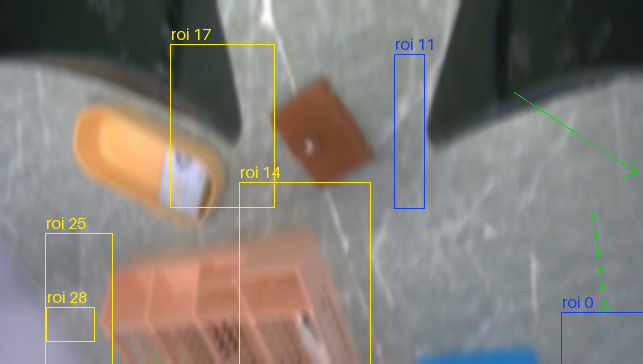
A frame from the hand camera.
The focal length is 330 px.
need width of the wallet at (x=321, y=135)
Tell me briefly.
Approximately 8.0 cm.
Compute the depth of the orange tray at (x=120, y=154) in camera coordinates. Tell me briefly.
Roughly 44.7 cm.
